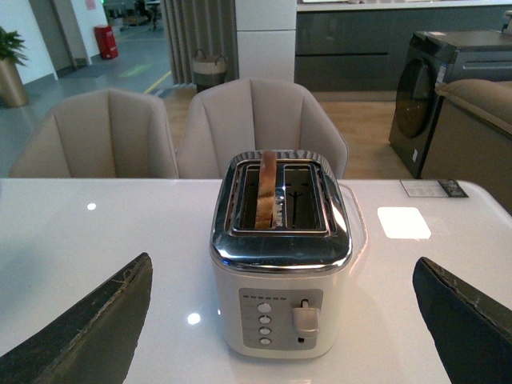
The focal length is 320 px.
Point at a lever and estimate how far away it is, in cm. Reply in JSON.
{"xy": [305, 316], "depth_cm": 32.8}
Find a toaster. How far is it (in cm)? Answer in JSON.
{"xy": [282, 274], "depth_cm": 30.4}
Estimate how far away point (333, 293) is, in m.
0.323
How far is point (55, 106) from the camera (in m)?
0.906
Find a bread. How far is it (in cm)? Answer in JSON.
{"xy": [269, 163], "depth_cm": 39.9}
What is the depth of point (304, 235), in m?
0.332
